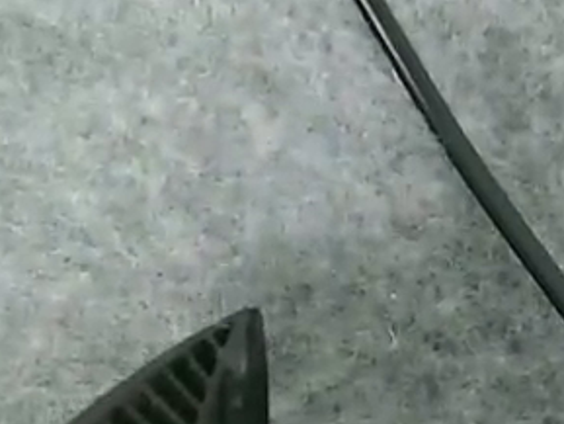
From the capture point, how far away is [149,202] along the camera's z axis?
163 mm

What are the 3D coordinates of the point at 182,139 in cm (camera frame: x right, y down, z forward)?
(-1.9, -1.3, 16.6)

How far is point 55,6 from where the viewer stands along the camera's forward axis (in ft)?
0.54

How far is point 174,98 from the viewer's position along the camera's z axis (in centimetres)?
16.7

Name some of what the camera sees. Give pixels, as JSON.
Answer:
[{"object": "cord", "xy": [434, 124]}]

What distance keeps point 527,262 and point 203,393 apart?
0.08 metres

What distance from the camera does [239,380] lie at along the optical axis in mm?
115

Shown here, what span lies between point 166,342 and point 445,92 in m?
0.07

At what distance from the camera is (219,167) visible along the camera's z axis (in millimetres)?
166

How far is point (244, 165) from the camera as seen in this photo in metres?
0.17

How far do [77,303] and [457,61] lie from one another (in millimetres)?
89

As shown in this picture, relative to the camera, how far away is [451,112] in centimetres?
17.5

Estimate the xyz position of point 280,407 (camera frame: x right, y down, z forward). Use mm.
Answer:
(0, 35, 161)

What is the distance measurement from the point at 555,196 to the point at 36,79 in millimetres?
104

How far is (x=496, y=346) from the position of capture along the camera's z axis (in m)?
0.17
